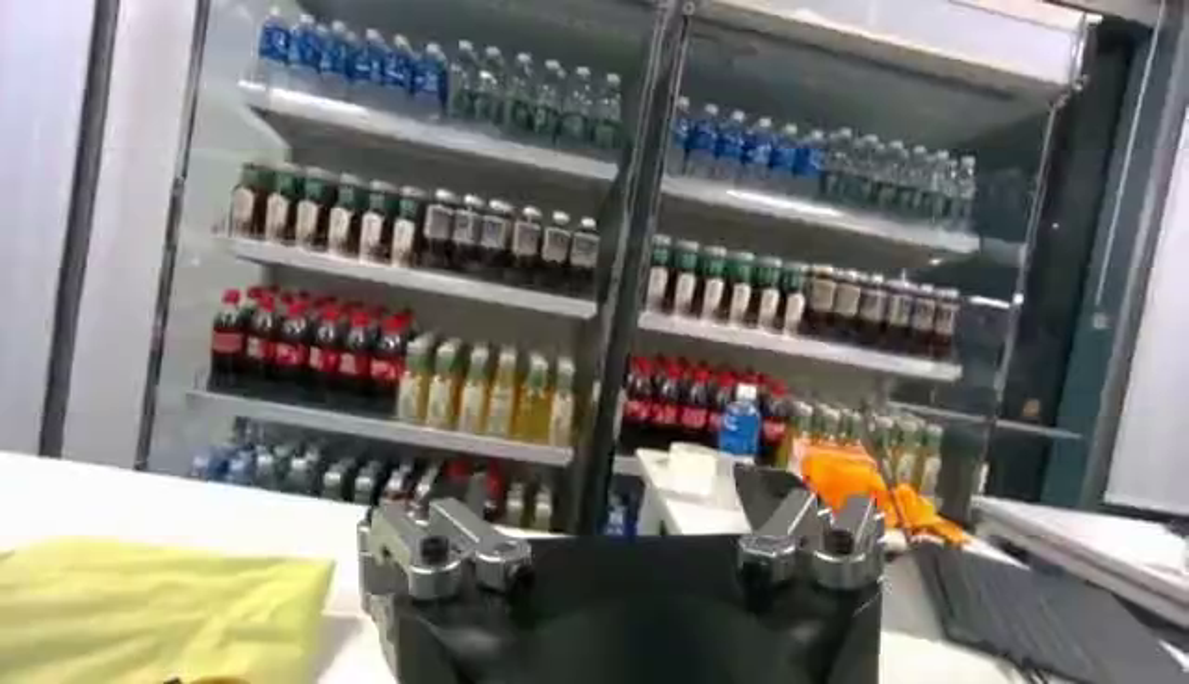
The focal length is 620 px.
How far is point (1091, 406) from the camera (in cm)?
233.0
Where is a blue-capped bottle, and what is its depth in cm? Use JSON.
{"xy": [703, 129], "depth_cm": 153.7}
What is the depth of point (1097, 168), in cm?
243.8
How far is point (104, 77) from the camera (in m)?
1.851
